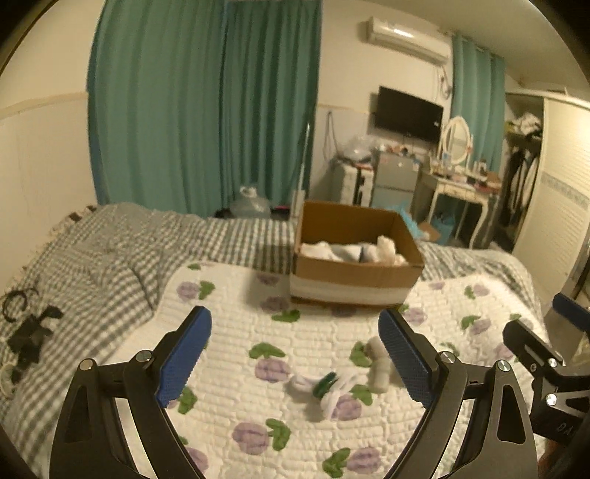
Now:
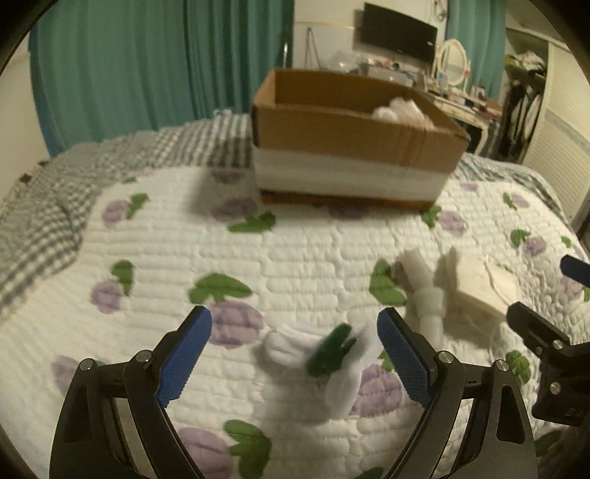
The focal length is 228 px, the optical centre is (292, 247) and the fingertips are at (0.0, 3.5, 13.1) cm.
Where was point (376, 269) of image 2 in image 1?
[355, 347]
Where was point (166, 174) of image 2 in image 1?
[224, 269]
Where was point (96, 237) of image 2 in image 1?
[172, 304]
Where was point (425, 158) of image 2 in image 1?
[392, 281]
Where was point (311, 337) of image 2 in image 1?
[316, 378]
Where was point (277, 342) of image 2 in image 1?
[298, 379]
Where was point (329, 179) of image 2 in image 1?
[333, 294]
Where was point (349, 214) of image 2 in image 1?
[343, 313]
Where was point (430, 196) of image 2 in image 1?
[398, 301]
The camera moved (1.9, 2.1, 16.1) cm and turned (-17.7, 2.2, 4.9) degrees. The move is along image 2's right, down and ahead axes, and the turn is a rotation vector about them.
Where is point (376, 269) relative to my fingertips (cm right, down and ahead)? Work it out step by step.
Same point in image 1: (355, 347)
Lens distortion: too large to triangulate
Estimated depth ≈ 19.0 cm
Right of the camera ≈ 7.4 cm
Down from the camera ≈ 1.9 cm
From the fingertips = (right, down, depth) - fingertips = (7.4, 1.9, 19.0) - (0.0, 3.5, 13.1) = (7.4, -1.6, 5.9) cm
Would closing now pinch that exact spot? no
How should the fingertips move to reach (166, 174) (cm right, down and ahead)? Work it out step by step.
Same point in image 1: (224, 269)
Lens distortion: too large to triangulate
Estimated depth ≈ 26.6 cm
Right of the camera ≈ -17.2 cm
Down from the camera ≈ -10.0 cm
From the fingertips = (right, down, depth) - fingertips = (-17.2, -10.0, 26.6) - (0.0, 3.5, 13.1) = (-17.2, -13.5, 13.5) cm
Would closing now pinch that exact spot? no
